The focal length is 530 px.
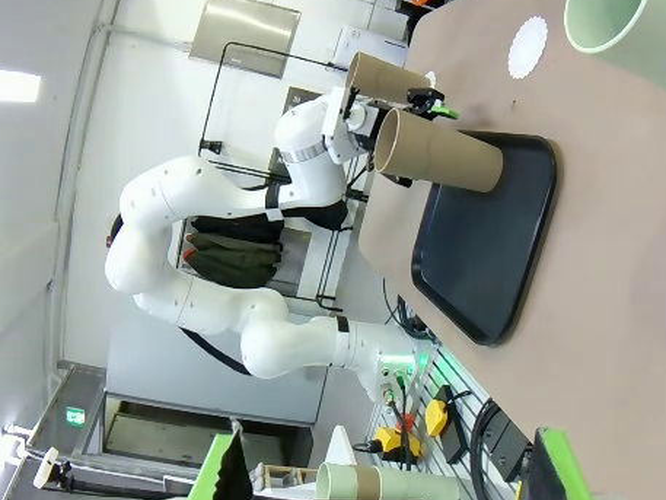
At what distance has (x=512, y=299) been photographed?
1.946ft

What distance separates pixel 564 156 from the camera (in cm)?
54.7

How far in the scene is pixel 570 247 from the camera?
510 millimetres

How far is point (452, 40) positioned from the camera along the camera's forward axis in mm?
950

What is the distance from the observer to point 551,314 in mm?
519

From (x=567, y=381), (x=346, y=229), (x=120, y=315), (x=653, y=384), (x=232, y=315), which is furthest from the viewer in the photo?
(x=346, y=229)

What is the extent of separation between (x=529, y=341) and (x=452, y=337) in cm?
18.6

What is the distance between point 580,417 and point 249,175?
166.48 inches

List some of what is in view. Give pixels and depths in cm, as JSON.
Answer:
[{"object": "mint cup", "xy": [665, 34], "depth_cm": 24.8}]

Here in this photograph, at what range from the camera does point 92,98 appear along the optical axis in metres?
4.212

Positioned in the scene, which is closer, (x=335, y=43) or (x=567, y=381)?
(x=567, y=381)

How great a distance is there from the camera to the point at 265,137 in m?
4.482

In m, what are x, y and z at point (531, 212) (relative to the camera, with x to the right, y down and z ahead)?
(0.231, -0.047, 0.588)

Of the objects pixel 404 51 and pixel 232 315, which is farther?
pixel 404 51

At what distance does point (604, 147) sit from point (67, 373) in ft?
17.169

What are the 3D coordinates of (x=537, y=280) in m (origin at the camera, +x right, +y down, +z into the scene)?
(0.227, 0.032, 0.557)

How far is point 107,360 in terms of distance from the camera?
467.2cm

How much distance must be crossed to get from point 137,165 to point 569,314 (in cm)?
443.1
